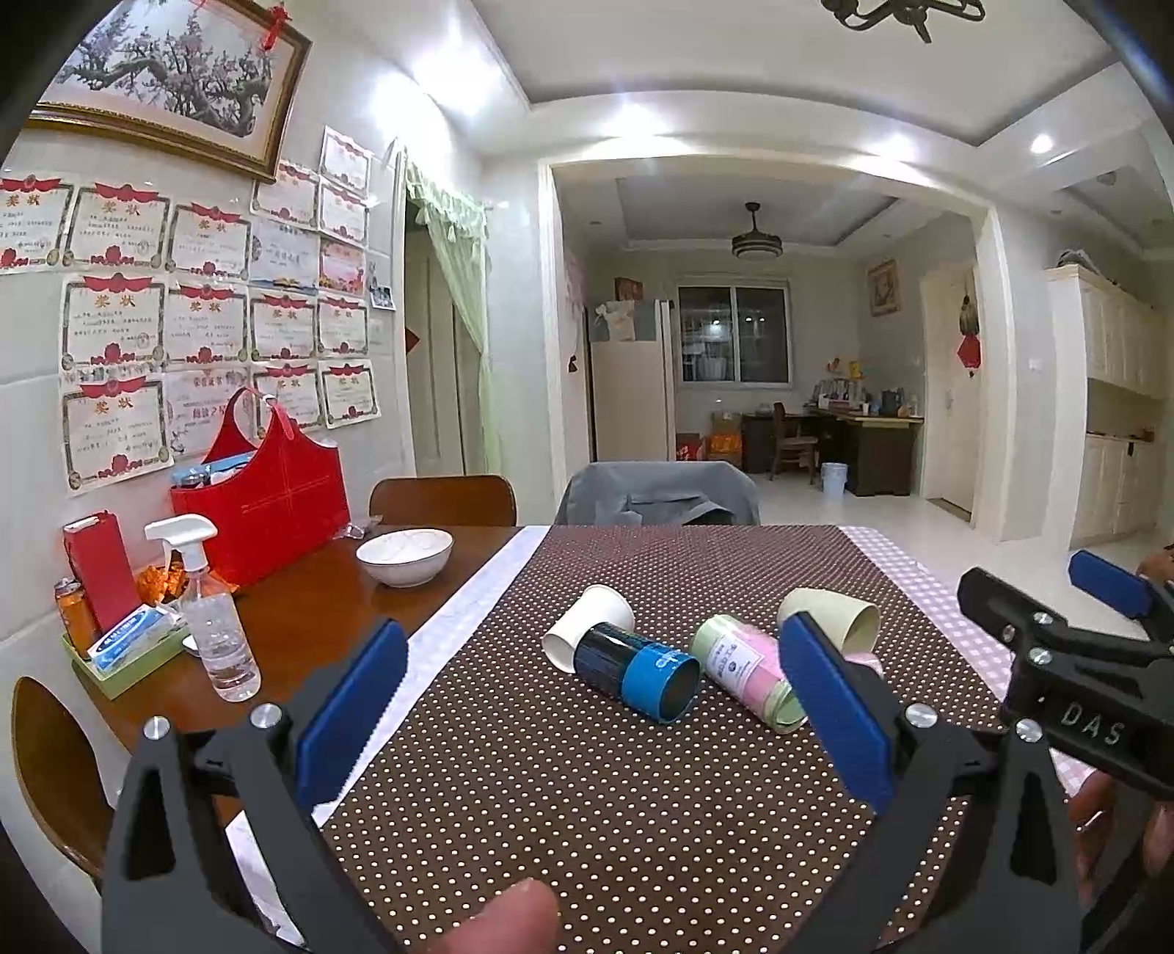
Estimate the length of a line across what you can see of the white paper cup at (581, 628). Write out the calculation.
True size: about 10.5 cm
Edges: (545, 653), (625, 599)
Apparent size = sqrt((625 - 545)^2 + (653 - 599)^2) = 97 px
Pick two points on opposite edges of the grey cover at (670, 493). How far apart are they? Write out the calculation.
True size: about 49.5 cm
Edges: (564, 494), (756, 493)
Apparent size = sqrt((756 - 564)^2 + (494 - 493)^2) = 192 px
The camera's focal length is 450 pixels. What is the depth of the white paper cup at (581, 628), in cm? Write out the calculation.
Depth = focal length * true size / apparent size = 450 * 10.5 / 97 = 48.7 cm
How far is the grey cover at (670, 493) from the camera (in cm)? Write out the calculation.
Depth = focal length * true size / apparent size = 450 * 49.5 / 192 = 116.0 cm
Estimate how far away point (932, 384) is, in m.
3.090
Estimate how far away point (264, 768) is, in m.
0.049
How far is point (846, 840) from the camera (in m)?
0.204
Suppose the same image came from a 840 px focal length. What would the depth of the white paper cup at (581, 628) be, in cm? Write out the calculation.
Depth = focal length * true size / apparent size = 840 * 10.5 / 97 = 90.9 cm
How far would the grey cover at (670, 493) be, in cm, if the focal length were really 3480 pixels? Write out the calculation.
Depth = focal length * true size / apparent size = 3480 * 49.5 / 192 = 897.2 cm
